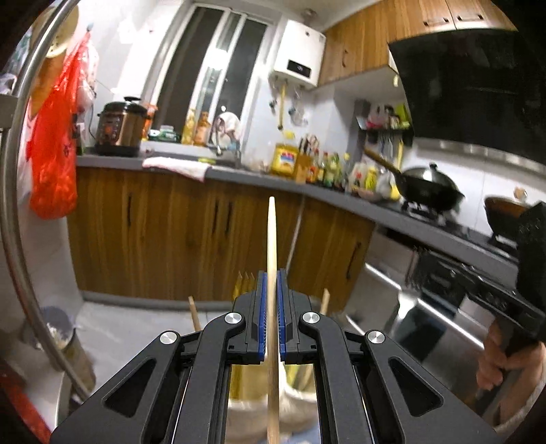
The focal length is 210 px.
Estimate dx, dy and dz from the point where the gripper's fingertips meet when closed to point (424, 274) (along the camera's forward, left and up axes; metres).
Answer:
(0.341, -0.428, -0.102)

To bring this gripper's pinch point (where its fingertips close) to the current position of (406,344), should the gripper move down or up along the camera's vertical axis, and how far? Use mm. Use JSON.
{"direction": "down", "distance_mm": 332}

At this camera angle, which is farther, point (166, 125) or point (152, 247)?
point (166, 125)

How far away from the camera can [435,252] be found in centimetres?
44.9

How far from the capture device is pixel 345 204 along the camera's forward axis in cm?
77.2

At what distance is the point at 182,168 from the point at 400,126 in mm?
1183

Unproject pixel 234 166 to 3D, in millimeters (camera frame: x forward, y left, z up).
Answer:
(1294, 251, 378)

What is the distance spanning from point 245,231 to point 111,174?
70.2 centimetres

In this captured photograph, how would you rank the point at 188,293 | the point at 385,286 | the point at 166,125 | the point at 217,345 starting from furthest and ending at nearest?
1. the point at 166,125
2. the point at 188,293
3. the point at 385,286
4. the point at 217,345

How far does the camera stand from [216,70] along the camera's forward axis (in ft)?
4.227

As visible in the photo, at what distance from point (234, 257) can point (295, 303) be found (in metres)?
0.989

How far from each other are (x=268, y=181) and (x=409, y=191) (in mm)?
636

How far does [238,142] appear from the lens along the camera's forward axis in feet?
4.204

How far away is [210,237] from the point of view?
3.174ft

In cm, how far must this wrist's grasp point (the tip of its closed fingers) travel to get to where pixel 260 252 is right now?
97.5

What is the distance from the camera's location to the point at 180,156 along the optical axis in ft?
4.077

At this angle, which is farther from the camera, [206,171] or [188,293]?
[188,293]

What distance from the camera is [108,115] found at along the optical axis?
65.4 cm

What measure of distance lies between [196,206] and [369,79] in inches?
47.92

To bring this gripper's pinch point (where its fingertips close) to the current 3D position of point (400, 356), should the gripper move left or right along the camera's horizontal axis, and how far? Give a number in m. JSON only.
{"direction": "right", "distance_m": 0.042}

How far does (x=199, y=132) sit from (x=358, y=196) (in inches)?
45.65

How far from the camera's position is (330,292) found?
32.82 inches

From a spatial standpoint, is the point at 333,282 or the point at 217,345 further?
the point at 333,282

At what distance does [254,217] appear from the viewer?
1022 millimetres

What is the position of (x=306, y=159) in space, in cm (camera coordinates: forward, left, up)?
(139.2, -22.8, 45.8)

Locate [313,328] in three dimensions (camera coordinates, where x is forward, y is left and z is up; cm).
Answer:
(7.2, -1.5, -3.9)

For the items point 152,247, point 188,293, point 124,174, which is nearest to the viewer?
point 124,174
